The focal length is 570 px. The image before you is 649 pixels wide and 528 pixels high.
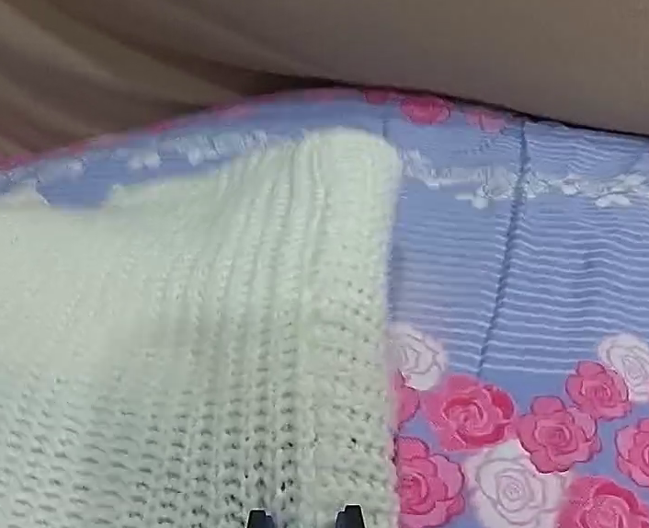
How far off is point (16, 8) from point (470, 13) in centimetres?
36.3

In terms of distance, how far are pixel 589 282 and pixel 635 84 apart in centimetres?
17.4

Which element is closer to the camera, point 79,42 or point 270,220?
point 270,220

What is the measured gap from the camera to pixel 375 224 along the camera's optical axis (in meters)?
0.168

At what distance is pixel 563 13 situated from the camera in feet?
0.976

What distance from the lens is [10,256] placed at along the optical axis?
7.31 inches

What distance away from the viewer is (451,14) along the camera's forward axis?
0.321 meters

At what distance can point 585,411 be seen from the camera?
17.7cm

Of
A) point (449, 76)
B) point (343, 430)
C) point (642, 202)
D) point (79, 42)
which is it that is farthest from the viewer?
point (79, 42)

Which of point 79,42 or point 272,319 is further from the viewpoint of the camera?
point 79,42

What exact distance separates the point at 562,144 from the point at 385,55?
0.127 metres

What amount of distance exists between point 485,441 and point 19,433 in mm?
141

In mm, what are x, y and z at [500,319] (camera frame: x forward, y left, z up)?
(216, -69, -20)

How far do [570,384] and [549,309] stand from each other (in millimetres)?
39

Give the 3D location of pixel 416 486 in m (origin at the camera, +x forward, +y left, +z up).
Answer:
(0.162, -0.029, -0.067)

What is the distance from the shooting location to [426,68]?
1.188ft

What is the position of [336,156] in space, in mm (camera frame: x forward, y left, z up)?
(192, -4, 37)

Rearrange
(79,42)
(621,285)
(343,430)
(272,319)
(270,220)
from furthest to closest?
(79,42) → (621,285) → (270,220) → (272,319) → (343,430)

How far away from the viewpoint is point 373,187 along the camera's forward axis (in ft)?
0.596

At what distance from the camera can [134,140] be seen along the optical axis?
369 millimetres

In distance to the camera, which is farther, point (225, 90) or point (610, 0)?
point (225, 90)

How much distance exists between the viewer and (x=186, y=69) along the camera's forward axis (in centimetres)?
44.8

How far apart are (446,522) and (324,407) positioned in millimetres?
63
